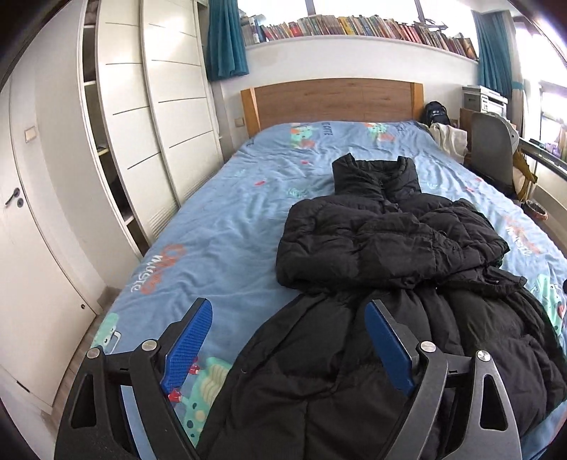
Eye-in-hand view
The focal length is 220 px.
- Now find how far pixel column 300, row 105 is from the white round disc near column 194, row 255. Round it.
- Not visible
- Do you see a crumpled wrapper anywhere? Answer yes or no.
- No
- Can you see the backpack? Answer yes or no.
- Yes
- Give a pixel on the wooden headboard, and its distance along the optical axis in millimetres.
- column 333, row 99, 1472 millimeters
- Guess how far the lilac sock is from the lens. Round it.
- No lilac sock visible
